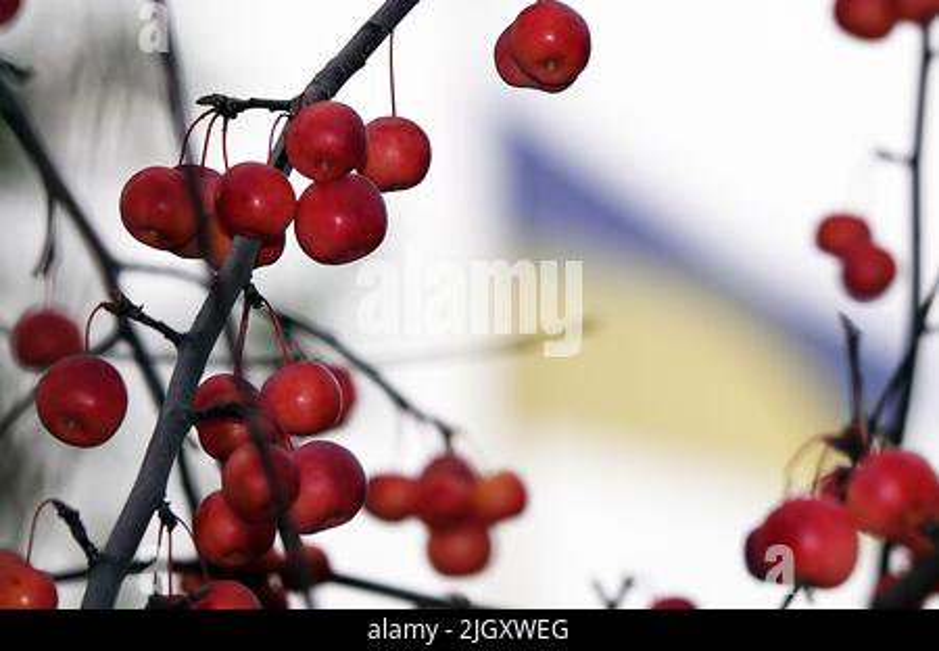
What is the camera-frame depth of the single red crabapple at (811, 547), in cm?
92.3
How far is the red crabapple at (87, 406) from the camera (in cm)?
92.3
